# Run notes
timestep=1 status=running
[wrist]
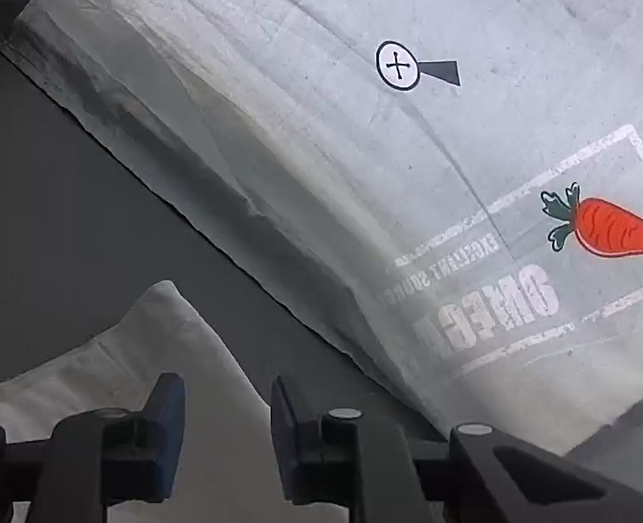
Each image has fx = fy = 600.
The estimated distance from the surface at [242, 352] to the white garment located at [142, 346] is 7.1 centimeters.
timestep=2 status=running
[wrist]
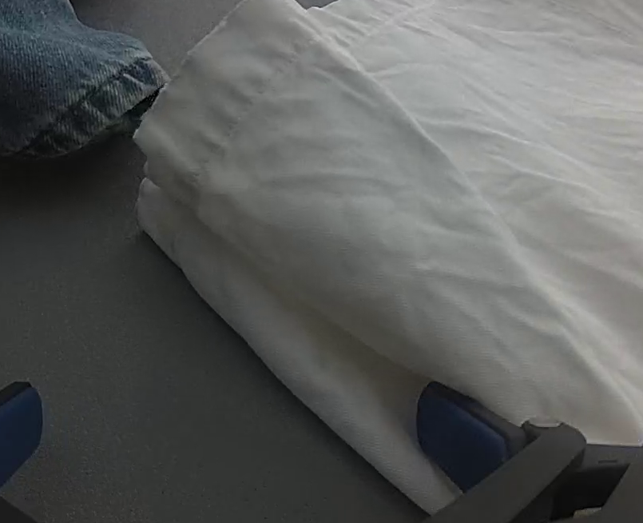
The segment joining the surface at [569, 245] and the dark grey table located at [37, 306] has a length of 16.5 centimeters.
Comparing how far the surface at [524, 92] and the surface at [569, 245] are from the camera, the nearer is the surface at [569, 245].
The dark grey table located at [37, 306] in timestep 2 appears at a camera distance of 17.5 centimeters.
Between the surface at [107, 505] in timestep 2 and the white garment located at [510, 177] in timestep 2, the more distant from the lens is the white garment located at [510, 177] in timestep 2.
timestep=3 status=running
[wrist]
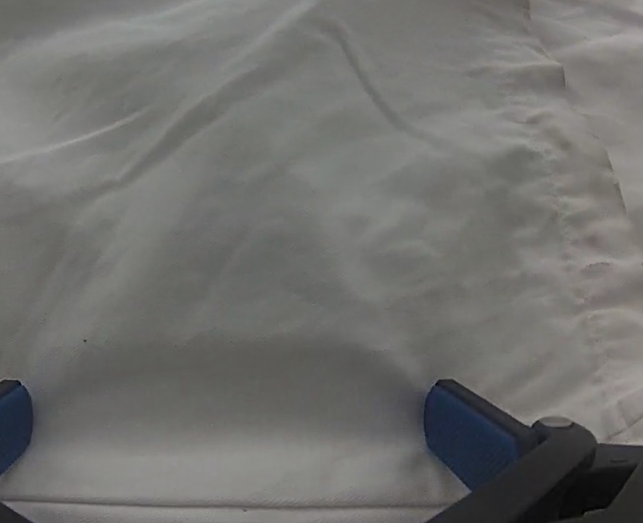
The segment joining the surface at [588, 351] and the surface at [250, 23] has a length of 15.4 centimeters.
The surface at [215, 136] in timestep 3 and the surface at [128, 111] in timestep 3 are 3.0 centimeters apart.
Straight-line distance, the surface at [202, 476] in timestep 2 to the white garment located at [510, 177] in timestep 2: 12.2 centimeters.
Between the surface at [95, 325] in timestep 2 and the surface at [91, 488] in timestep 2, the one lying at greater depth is the surface at [95, 325] in timestep 2.
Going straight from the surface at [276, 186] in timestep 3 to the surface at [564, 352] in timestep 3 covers 9.4 centimeters.
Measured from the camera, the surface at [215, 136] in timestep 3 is 17.4 centimeters away.
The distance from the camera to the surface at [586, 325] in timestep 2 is 14.6 centimeters.
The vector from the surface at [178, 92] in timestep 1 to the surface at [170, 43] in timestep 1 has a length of 3.9 centimeters.
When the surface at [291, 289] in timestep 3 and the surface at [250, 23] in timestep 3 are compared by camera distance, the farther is the surface at [250, 23] in timestep 3.
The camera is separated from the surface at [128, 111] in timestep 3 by 17.6 centimeters.
